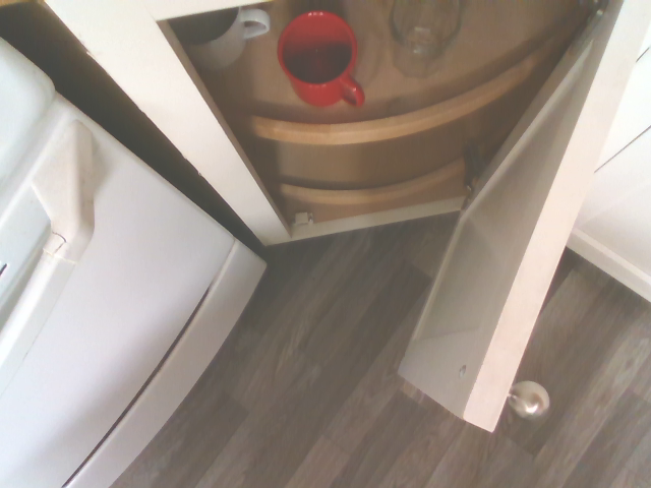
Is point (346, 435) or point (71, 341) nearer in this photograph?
point (71, 341)

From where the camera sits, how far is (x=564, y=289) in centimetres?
114.8

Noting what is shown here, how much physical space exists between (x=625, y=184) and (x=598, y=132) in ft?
1.61

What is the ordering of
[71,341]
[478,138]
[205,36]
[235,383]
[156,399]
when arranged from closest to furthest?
[71,341]
[205,36]
[156,399]
[478,138]
[235,383]

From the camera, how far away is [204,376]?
1156 millimetres

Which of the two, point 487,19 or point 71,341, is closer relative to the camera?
point 71,341

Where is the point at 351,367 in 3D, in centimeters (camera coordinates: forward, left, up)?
(114.5, -4.6, -24.0)

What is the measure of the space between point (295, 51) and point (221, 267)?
31.7 centimetres

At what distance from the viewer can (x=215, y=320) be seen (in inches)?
37.43

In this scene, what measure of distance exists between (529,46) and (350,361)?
646 mm

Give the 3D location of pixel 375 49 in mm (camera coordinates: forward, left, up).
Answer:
(746, -59, 228)

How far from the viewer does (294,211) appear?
1.08m

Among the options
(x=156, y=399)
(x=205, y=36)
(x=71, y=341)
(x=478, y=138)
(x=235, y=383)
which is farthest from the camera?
(x=235, y=383)

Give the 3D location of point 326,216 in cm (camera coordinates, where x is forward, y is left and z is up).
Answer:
(109.4, 0.1, 3.9)

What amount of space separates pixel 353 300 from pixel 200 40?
591mm

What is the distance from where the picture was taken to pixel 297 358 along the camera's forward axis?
1.15 meters

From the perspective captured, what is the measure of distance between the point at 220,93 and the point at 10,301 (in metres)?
0.39

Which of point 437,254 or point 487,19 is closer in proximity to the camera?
point 487,19

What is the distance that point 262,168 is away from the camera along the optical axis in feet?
3.42

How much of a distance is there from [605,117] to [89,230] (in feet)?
1.20

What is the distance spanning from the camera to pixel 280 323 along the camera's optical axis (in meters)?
1.16

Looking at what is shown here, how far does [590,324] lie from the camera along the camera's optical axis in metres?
1.14

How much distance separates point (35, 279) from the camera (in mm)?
457
